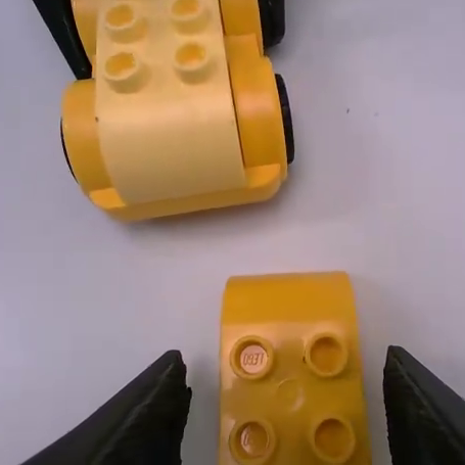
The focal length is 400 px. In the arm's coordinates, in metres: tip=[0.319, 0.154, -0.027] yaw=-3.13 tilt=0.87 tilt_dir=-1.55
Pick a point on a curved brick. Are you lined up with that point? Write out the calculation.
Curved brick: pixel (290, 312)
Going straight down, the gripper lands at: (286, 371)
Offset right in the picture ≈ 0.001 m
Offset up in the picture ≈ 0.012 m
Picture right, in the arm's axes = (cos(yaw), sin(yaw)) = (cos(-3.13), sin(-3.13)) = (-1.000, -0.012)
Picture up, in the arm's axes = (-sin(yaw), cos(yaw)) = (0.012, -1.000)
Move = offset right · picture right + offset up · picture up = 0.001 · (-1.000, -0.012) + 0.012 · (0.012, -1.000) = (-0.001, -0.012) m
Goal = tip + move = (0.319, 0.154) + (-0.001, -0.012) = (0.318, 0.142) m
Length of the move = √((-0.001)² + (-0.012)²) = 0.012 m
Lined up (within 0.02 m)? 0.012 < 0.02, so yes
